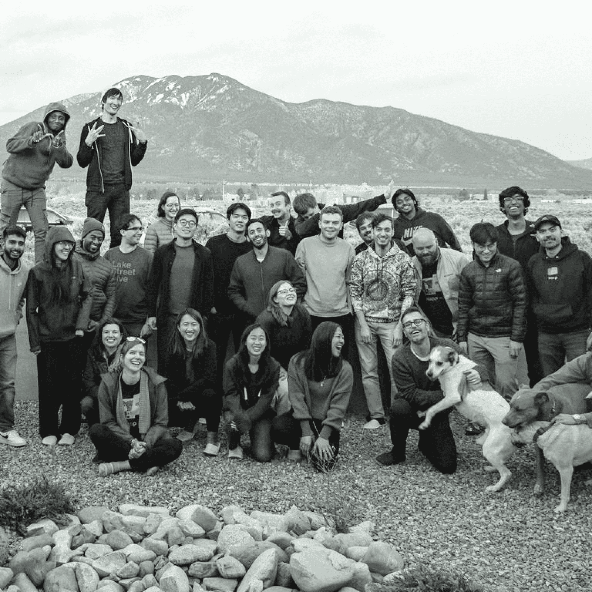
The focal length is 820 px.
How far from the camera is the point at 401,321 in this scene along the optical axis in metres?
7.48

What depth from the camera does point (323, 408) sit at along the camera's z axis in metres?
7.14

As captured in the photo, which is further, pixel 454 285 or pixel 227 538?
pixel 454 285

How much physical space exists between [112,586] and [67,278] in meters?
3.49

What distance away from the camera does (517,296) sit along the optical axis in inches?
297

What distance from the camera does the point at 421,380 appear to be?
711cm

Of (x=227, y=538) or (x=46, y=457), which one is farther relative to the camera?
(x=46, y=457)

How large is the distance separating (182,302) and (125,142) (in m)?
2.58

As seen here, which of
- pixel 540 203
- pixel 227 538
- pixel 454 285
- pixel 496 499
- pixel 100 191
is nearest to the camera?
pixel 227 538

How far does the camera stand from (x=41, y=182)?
9.34 metres

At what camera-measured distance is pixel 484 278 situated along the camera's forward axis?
24.9ft

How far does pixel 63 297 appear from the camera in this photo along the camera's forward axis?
24.4 ft

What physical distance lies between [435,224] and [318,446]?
9.93 ft

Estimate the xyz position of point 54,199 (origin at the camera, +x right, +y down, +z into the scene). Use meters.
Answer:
(-16.92, -6.76, 57.72)

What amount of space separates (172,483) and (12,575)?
1.88 meters

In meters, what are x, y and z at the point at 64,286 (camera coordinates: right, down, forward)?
(-2.09, -0.09, 7.41)

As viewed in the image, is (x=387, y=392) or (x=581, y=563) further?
(x=387, y=392)

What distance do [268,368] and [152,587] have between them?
112 inches

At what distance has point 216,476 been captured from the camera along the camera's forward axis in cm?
668

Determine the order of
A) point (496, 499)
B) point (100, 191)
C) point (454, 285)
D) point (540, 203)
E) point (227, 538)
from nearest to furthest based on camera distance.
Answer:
1. point (227, 538)
2. point (496, 499)
3. point (454, 285)
4. point (100, 191)
5. point (540, 203)

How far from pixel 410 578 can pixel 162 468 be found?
2847 millimetres

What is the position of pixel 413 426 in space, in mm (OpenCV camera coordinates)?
(1019, 1131, 7121)

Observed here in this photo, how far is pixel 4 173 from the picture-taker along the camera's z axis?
9172 millimetres
